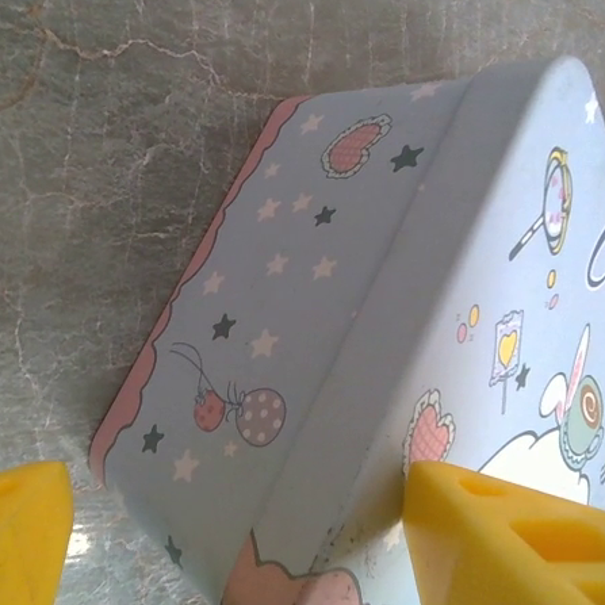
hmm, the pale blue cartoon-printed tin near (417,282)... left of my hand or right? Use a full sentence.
With the gripper as reference, the pale blue cartoon-printed tin sits to the right.
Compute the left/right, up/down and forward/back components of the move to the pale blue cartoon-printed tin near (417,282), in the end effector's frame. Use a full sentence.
The gripper should go 3.1 cm right, 3.3 cm up and 1.5 cm forward.
